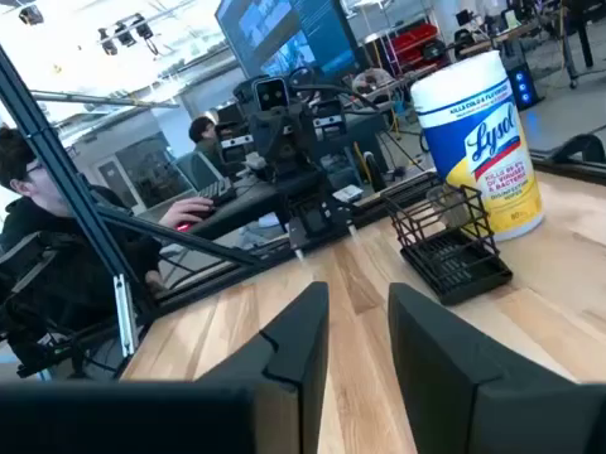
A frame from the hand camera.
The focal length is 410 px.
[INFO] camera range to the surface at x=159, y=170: 4840 millimetres.
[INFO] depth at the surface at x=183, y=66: 4807 millimetres.
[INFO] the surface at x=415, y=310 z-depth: 85 millimetres.
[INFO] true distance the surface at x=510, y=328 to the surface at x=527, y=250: 135 millimetres.
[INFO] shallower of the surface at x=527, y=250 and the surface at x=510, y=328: The surface at x=510, y=328.
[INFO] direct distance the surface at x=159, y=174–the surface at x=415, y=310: 5093 millimetres.
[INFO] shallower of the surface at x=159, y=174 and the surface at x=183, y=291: The surface at x=183, y=291.
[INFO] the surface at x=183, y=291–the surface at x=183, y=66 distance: 4638 millimetres.
